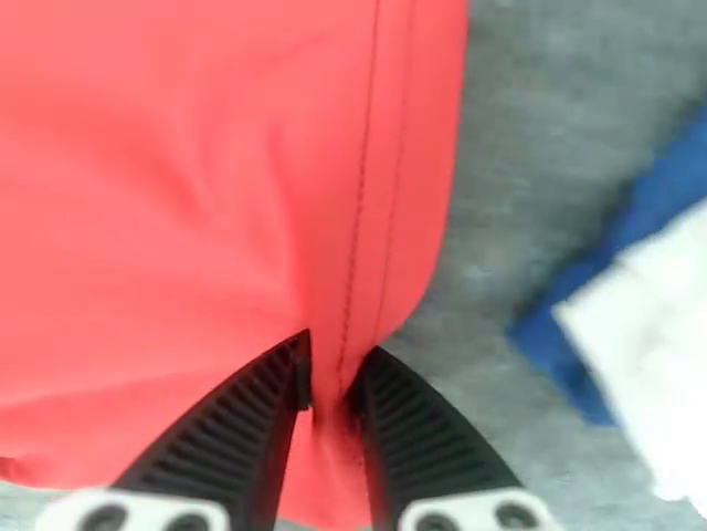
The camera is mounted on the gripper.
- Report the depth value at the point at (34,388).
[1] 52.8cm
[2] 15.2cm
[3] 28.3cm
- 2
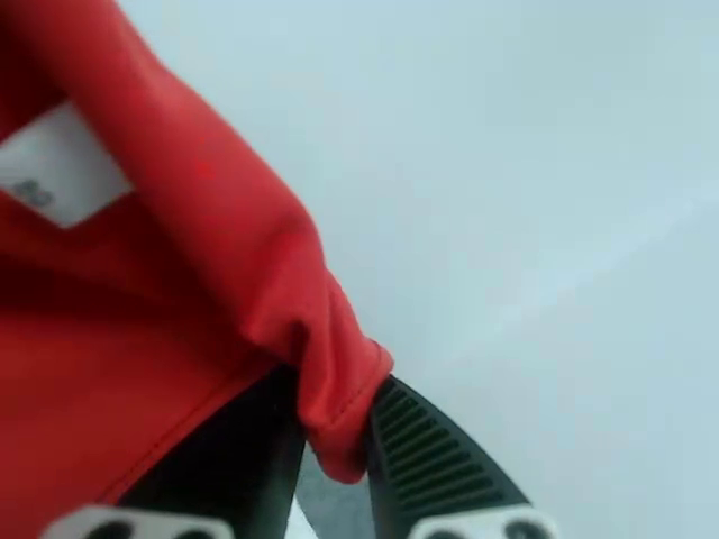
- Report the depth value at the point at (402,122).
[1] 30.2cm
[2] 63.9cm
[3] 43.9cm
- 3
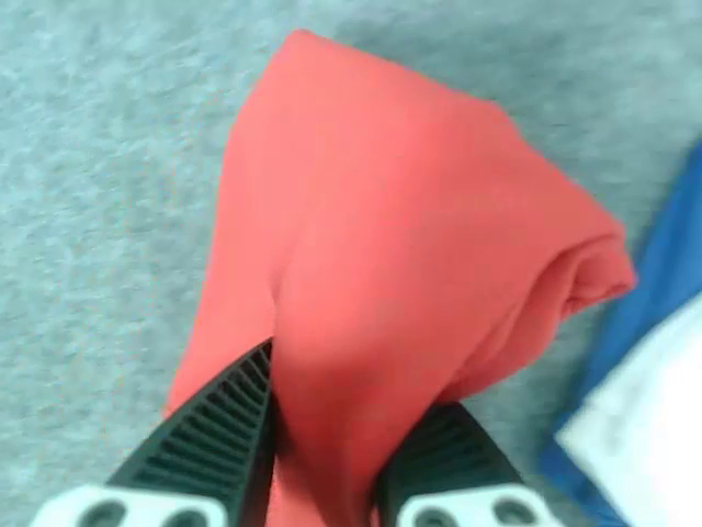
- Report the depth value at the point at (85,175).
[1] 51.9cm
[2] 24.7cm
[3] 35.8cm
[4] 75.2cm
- 2
